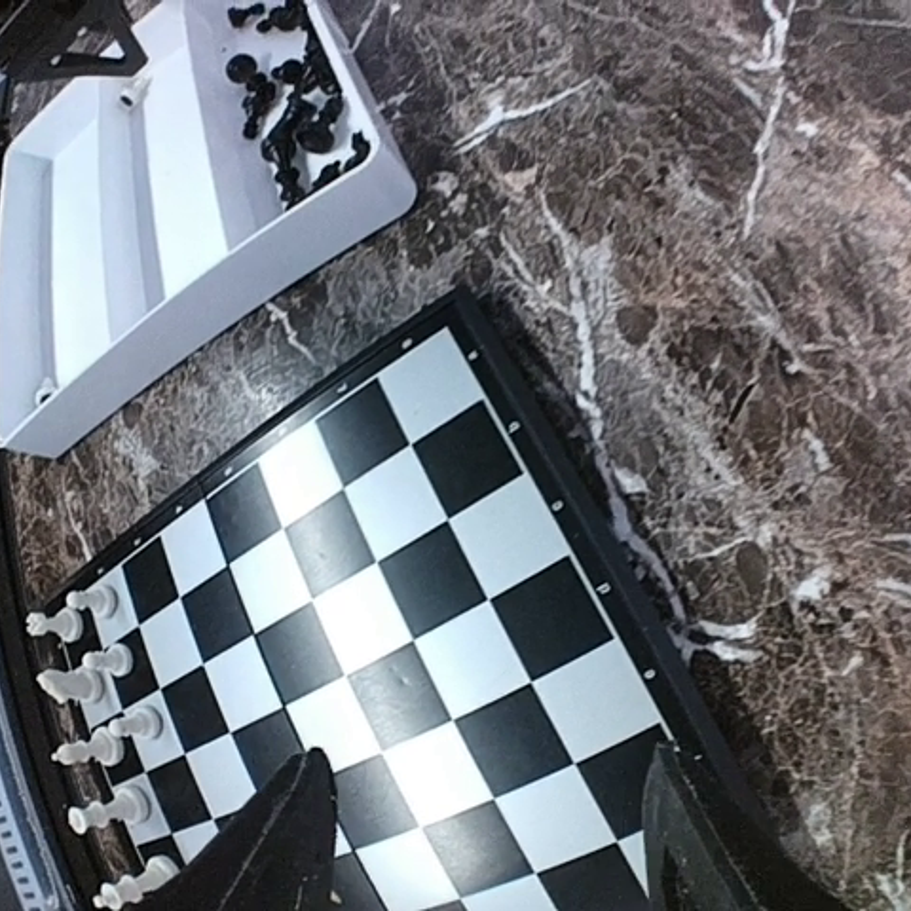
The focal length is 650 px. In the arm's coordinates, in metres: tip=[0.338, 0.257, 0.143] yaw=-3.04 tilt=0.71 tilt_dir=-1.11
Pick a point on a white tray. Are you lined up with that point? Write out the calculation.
White tray: pixel (148, 236)
Going straight down, the gripper lands at: (593, 686)
Gap right in the picture ≈ -0.245 m
Gap up in the picture ≈ 0.226 m
Picture right, in the arm's axes = (cos(yaw), sin(yaw)) = (cos(-3.04), sin(-3.04)) = (-0.995, -0.101)
Picture up, in the arm's axes = (-sin(yaw), cos(yaw)) = (0.101, -0.995)
Move = gap right · picture right + gap up · picture up = -0.245 · (-0.995, -0.101) + 0.226 · (0.101, -0.995) = (0.267, -0.200) m
Goal = tip + move = (0.338, 0.257) + (0.267, -0.200) = (0.605, 0.057) m
Distance to move = √(0.267² + (-0.200)²) = 0.334 m
Lined up (within 0.02 m)? 0.334 ≥ 0.02, so no
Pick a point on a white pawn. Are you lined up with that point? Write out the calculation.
White pawn: pixel (80, 684)
Going straight down, the gripper lands at: (593, 686)
Gap right in the picture ≈ -0.238 m
Gap up in the picture ≈ -0.021 m
Picture right, in the arm's axes = (cos(yaw), sin(yaw)) = (cos(-3.04), sin(-3.04)) = (-0.995, -0.101)
Picture up, in the arm's axes = (-sin(yaw), cos(yaw)) = (0.101, -0.995)
Move = gap right · picture right + gap up · picture up = -0.238 · (-0.995, -0.101) + (-0.021) · (0.101, -0.995) = (0.235, 0.045) m
Goal = tip + move = (0.338, 0.257) + (0.235, 0.045) = (0.573, 0.302) m
Distance to move = √(0.235² + 0.045²) = 0.239 m
Lined up (within 0.02 m)? 0.239 ≥ 0.02, so no
